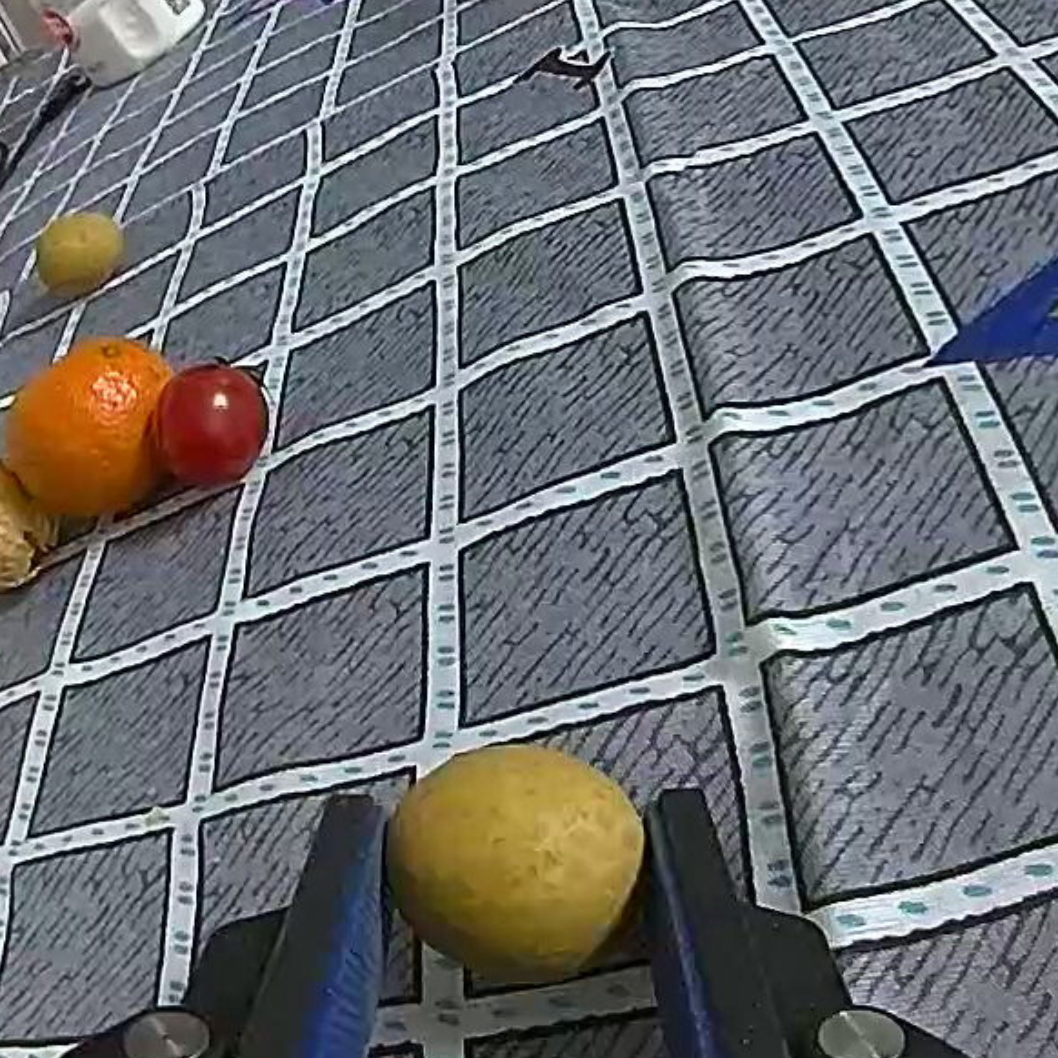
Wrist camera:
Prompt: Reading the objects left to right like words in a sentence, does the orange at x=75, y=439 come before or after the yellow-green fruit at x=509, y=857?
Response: Before.

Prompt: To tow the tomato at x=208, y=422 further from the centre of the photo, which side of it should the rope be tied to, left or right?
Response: Left.

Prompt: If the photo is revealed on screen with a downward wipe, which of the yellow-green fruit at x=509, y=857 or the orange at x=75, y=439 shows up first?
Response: The orange.

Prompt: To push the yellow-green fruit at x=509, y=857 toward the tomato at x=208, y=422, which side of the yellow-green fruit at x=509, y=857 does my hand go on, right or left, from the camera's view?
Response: Right.

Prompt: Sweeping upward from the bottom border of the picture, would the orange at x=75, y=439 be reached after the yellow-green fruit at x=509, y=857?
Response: Yes.

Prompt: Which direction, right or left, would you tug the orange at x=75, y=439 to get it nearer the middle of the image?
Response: Right.

